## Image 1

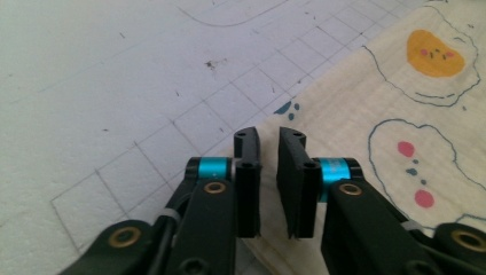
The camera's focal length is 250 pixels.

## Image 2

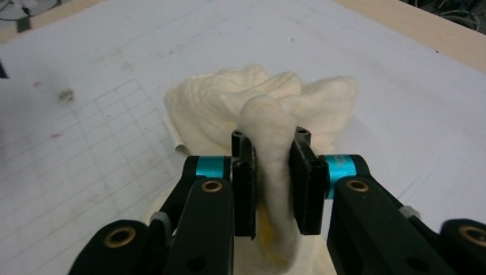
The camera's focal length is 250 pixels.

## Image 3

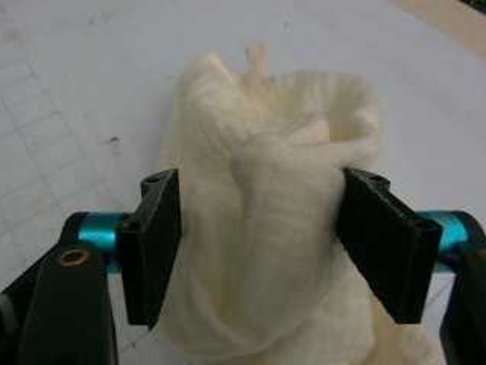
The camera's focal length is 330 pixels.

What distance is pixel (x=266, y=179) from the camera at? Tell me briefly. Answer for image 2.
The distance from the camera to pixel (x=266, y=179) is 9.3 cm.
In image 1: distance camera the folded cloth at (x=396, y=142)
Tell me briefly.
The folded cloth at (x=396, y=142) sits 11.2 cm from the camera.
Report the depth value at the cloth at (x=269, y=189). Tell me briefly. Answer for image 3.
The depth at the cloth at (x=269, y=189) is 9.4 cm.
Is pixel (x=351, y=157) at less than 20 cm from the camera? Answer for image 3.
Yes
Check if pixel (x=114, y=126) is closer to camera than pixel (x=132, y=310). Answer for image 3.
No
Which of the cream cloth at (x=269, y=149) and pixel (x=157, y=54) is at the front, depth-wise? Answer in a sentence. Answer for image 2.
Between the cream cloth at (x=269, y=149) and pixel (x=157, y=54), the one more in the foreground is the cream cloth at (x=269, y=149).
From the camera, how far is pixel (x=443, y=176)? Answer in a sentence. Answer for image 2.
Relative to the camera, pixel (x=443, y=176) sits at a depth of 18.2 cm.
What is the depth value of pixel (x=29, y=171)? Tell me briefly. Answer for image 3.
The z-distance from the camera to pixel (x=29, y=171) is 16.7 cm.
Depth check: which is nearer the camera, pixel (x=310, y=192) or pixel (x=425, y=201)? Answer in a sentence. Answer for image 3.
From the camera's viewpoint, the closer of pixel (x=310, y=192) and pixel (x=425, y=201) is pixel (x=310, y=192).
